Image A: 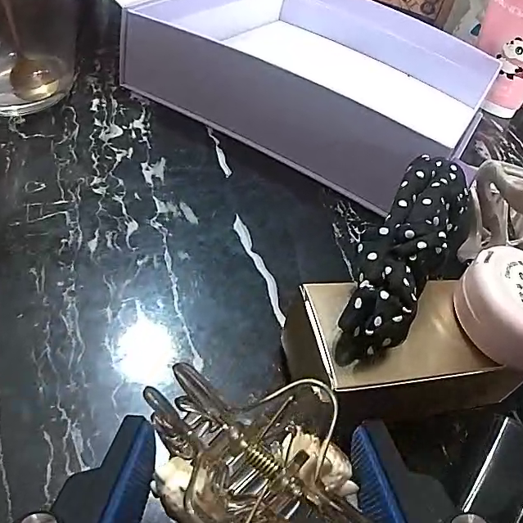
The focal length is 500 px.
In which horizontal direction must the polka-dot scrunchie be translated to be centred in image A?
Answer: left
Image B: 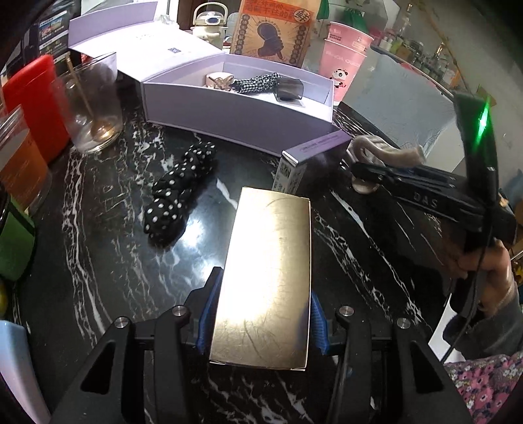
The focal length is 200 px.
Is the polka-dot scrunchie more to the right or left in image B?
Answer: left
